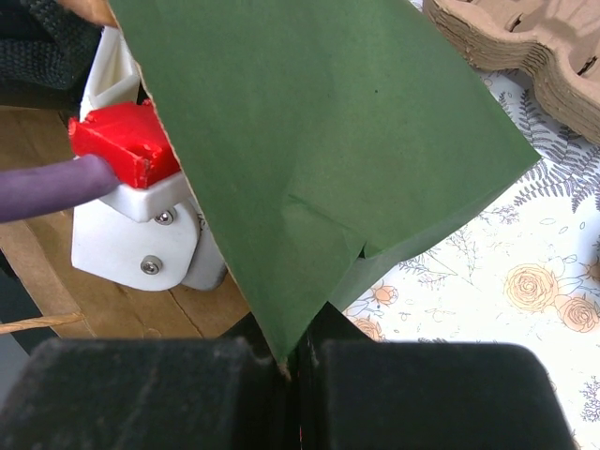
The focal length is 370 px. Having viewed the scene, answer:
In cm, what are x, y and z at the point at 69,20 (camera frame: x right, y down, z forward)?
(-7.1, -6.4, 11.2)

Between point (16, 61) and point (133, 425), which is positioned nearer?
point (133, 425)

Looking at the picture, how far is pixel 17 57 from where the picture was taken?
0.368ft

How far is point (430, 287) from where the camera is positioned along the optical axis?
12.36 inches

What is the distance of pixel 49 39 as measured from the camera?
113 mm

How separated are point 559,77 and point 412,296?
19.4 cm

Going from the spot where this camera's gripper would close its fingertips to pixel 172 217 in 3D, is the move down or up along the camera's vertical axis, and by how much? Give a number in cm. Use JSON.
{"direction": "up", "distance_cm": 2.2}

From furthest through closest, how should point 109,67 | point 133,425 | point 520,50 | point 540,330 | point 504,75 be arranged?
1. point 504,75
2. point 540,330
3. point 520,50
4. point 109,67
5. point 133,425

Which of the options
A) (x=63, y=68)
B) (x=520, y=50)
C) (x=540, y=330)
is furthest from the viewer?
(x=540, y=330)

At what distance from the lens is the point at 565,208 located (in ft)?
0.999

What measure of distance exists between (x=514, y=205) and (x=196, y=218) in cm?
30.1

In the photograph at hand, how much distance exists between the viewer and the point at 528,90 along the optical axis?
0.323 metres

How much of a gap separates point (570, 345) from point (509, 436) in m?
0.337

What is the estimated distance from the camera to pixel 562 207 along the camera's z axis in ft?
1.001

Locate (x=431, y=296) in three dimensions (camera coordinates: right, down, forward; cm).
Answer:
(11.2, 5.8, 31.3)

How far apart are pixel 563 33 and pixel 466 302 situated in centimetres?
21.1

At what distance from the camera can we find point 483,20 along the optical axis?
266mm

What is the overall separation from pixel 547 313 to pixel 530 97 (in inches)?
7.38

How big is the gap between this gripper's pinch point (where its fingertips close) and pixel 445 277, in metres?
0.207

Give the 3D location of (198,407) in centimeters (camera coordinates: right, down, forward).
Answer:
(-0.8, 1.5, 3.0)

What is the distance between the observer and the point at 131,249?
0.101 metres

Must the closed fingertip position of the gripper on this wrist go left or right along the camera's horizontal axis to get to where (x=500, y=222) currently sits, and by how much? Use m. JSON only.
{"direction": "right", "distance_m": 0.172}

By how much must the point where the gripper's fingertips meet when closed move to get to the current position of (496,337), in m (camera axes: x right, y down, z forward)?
(0.162, 0.070, 0.150)

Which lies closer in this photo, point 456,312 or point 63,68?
point 63,68

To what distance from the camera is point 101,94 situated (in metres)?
0.089

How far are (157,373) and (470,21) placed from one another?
317mm

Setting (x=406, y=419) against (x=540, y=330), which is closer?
(x=406, y=419)
